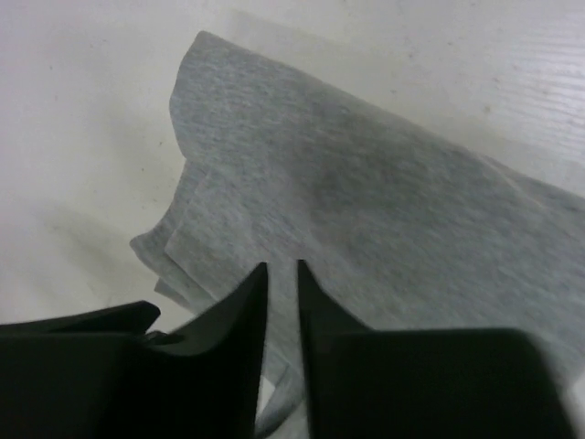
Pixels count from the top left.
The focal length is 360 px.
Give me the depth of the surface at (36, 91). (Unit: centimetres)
32.5
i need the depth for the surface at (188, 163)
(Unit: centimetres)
24.6
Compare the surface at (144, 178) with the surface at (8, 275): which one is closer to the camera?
surface at (144, 178)
